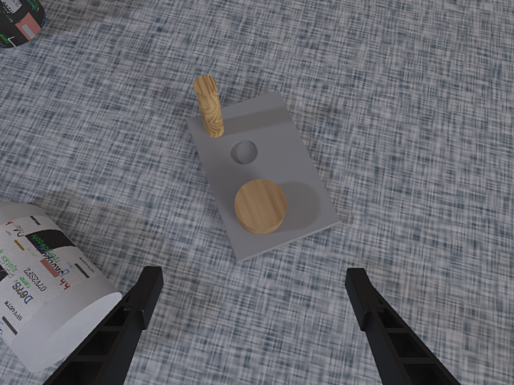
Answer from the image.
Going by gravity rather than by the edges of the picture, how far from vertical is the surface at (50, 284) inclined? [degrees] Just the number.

63

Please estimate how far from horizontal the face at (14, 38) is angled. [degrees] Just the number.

89

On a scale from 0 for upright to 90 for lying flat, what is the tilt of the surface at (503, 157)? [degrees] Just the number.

90

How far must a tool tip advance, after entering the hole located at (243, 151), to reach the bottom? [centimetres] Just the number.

0.4

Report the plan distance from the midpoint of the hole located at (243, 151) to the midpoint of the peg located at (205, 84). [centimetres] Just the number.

3.0

